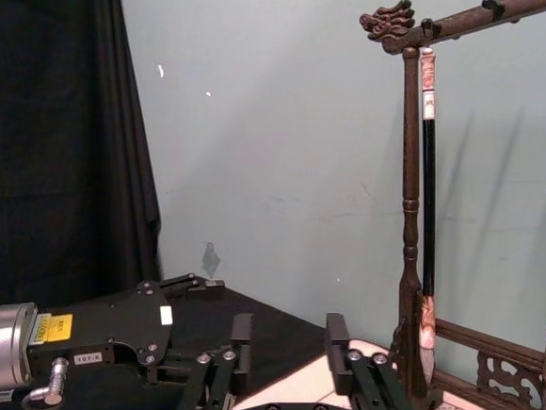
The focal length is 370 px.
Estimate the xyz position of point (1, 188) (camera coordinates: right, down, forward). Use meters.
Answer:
(-0.552, -0.033, 0.744)

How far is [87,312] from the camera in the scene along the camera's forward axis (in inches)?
11.01

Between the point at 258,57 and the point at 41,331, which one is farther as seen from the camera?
the point at 258,57

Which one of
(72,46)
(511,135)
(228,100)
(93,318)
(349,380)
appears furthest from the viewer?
(72,46)

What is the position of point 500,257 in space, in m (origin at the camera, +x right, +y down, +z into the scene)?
(0.221, 0.051, 0.357)

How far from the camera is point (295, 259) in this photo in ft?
1.89

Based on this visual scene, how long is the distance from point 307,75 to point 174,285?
0.33 meters

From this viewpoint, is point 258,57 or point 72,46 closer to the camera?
point 258,57

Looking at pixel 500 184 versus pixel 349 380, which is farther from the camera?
pixel 500 184

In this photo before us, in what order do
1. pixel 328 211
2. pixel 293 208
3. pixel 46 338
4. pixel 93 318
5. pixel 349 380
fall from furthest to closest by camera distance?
1. pixel 293 208
2. pixel 328 211
3. pixel 93 318
4. pixel 46 338
5. pixel 349 380

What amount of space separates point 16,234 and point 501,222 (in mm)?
859

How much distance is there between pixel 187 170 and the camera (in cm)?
77.9

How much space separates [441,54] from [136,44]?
73.9 centimetres

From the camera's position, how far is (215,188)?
28.07 inches

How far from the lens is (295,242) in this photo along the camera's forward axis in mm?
571

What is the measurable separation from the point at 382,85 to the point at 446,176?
0.421 ft

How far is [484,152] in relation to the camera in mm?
356

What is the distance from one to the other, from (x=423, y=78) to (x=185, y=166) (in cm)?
59.2

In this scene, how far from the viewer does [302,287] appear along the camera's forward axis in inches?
22.46

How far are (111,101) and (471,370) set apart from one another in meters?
0.86

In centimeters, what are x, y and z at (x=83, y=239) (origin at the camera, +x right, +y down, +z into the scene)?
(-44.5, 8.2, 86.3)

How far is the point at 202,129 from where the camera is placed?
0.71 m

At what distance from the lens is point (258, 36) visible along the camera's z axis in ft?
1.86
